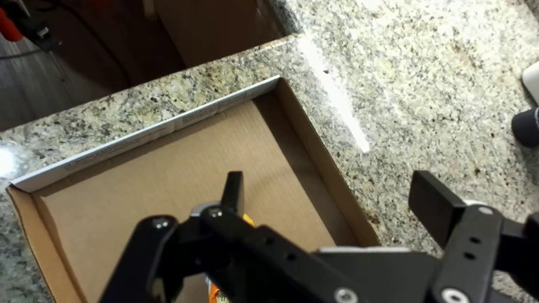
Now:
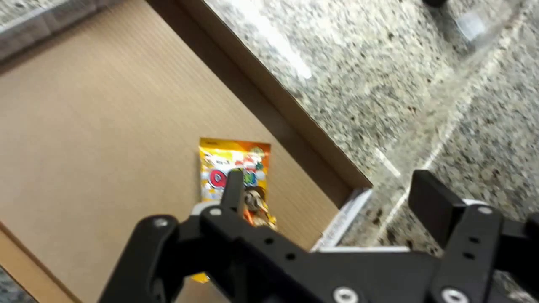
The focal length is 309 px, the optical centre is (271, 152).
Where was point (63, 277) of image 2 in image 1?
out of view
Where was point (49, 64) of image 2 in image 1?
[164, 157]
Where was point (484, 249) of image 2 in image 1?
on the gripper
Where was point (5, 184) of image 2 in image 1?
[101, 268]
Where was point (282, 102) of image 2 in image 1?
[362, 234]
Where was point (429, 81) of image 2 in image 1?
hidden
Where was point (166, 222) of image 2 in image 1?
on the gripper
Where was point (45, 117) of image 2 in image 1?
[149, 208]
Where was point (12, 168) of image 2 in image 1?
[110, 254]
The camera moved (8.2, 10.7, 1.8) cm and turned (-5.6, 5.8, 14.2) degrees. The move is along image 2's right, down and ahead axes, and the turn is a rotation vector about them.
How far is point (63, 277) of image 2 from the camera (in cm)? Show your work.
Match in image 1: out of view, so can't triangulate
Depth ≈ 30.2 cm
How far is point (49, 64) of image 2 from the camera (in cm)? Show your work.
Match in image 1: (164, 157)
Lens distortion: small
With the camera's turn undone = (164, 157) rotated by (5.6, -5.8, -14.2) degrees = (129, 158)
Parallax in y = 158 - 64 = 94 px
Pixels from centre = 158 - 152 = 6 px
Depth = (focal length · move down - pixels from centre · move ahead) / parallax = (309 · 10.7 - 6 · 1.8) / 94 = (3306.3 - 10.8) / 94 = 3295.5 / 94 = 35.1 cm
